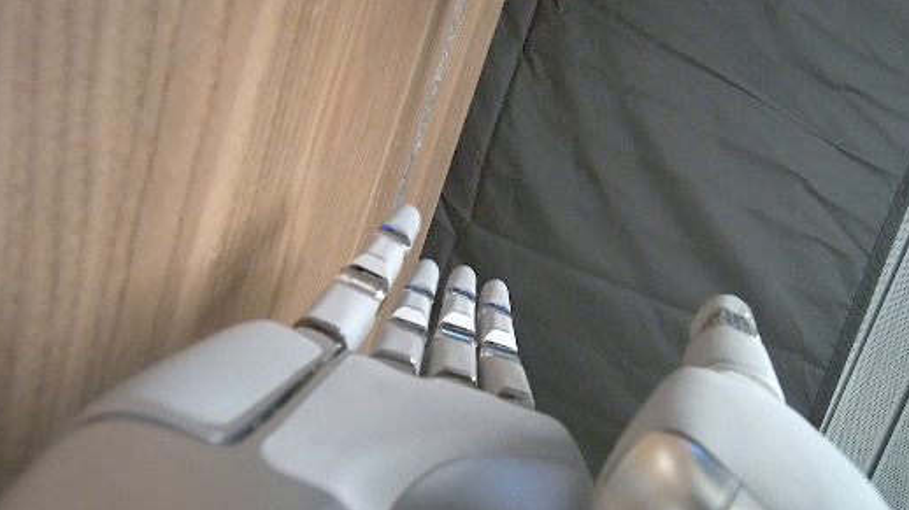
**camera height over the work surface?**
9.7 centimeters

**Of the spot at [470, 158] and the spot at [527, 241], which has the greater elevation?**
The spot at [527, 241]

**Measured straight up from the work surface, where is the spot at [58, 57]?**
0.0 centimeters

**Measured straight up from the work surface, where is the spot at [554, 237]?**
20.7 centimeters

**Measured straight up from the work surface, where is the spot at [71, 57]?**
0.0 centimeters

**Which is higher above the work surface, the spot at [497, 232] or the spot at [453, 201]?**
The spot at [497, 232]

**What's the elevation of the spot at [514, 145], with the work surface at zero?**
9.0 centimeters

